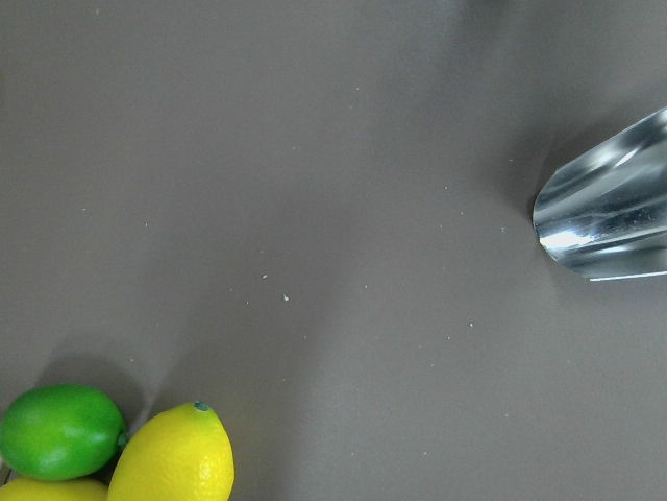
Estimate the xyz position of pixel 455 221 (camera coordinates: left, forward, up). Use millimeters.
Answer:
(-76, 302, 17)

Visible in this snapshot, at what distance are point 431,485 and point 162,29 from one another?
336 millimetres

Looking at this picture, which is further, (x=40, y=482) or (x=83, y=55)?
(x=83, y=55)

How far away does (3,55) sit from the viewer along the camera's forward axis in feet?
1.01

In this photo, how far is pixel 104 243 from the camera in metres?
0.31

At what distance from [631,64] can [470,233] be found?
14.2 centimetres

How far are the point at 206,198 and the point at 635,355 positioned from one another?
0.942 feet

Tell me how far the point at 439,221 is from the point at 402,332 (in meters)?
0.07

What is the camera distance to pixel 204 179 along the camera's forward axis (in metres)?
0.31

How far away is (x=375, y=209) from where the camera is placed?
0.30 m

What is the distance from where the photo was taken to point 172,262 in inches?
12.14

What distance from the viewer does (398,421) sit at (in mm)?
308

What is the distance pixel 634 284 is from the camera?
0.30 m

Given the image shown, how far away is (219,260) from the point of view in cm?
30.7

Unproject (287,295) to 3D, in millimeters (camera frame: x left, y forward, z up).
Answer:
(30, 307, -30)

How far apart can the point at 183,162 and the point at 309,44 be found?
4.24 inches

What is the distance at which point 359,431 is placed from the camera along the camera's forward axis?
0.31 m

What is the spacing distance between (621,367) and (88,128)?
14.55 inches

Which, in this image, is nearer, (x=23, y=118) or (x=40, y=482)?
(x=40, y=482)

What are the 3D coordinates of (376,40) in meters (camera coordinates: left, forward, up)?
(-0.026, 0.299, 0.129)
